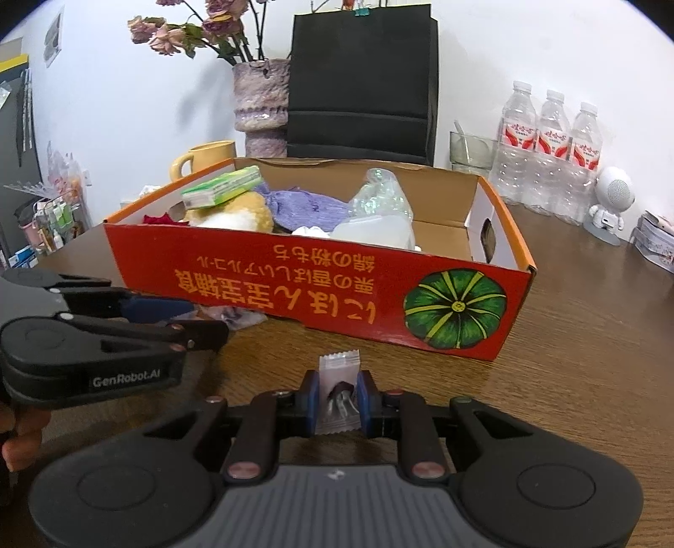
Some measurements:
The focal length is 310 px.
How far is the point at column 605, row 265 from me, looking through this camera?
318mm

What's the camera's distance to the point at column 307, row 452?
140mm

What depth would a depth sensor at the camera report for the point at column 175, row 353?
127mm

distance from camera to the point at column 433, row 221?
364mm

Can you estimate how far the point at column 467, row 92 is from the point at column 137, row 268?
577mm

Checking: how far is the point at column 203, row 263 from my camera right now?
205mm

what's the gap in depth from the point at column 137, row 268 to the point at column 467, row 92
205mm

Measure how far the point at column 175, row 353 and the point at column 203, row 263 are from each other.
95mm

